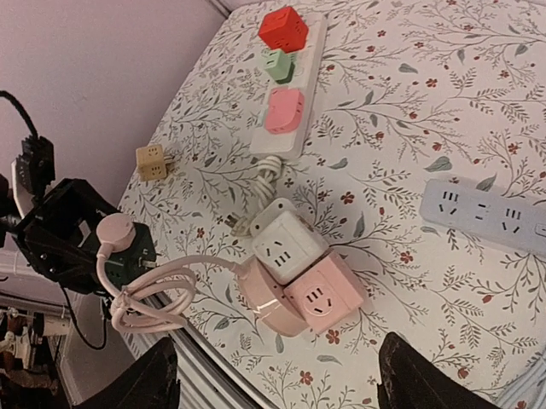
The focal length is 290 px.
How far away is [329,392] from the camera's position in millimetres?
285

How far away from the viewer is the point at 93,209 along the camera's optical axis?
28.6 centimetres

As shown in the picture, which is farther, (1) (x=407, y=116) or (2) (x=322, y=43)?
(2) (x=322, y=43)

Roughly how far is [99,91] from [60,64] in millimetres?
129

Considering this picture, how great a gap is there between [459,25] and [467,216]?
1.028 ft

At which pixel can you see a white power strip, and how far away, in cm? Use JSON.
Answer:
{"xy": [286, 145], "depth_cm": 39.7}

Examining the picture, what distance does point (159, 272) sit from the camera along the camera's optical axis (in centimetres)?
21.8

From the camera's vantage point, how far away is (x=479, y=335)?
22.2cm

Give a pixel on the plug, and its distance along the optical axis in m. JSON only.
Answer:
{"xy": [113, 230], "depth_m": 0.234}

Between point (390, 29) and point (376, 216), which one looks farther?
point (390, 29)

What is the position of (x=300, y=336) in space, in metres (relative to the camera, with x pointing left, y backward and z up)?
(-0.032, -0.329, -0.161)

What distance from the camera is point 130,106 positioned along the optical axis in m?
0.675

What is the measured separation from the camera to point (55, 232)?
0.816ft

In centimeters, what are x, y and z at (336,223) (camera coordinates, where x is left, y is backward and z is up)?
(-7.7, -35.2, -2.5)

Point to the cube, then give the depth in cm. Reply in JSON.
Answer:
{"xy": [130, 258], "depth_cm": 23.9}

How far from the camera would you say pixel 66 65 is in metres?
0.512

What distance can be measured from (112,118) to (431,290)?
0.764 m

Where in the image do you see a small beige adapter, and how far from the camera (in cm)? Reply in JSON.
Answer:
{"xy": [151, 162], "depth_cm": 54.7}

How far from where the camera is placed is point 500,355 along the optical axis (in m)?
0.201

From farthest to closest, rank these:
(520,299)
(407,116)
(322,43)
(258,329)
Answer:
(322,43) > (258,329) > (407,116) > (520,299)

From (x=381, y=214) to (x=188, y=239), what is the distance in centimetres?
32.7
